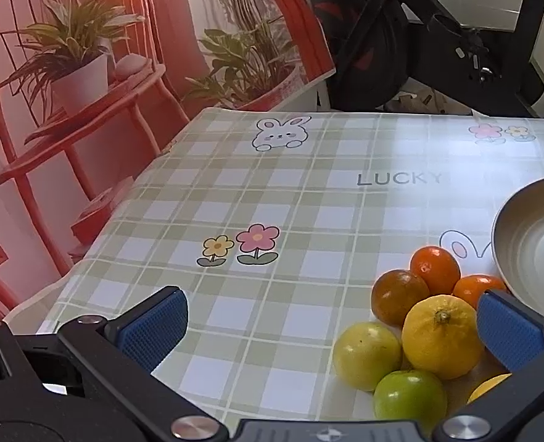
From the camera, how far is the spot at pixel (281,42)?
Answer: Roughly 46.4 inches from the viewpoint.
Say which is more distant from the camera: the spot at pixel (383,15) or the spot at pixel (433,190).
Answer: The spot at pixel (383,15) is the more distant one.
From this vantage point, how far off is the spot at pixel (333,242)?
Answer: Around 16.2 inches.
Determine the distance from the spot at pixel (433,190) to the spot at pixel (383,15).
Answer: About 34.7 inches apart.
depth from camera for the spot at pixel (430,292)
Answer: About 12.8 inches.
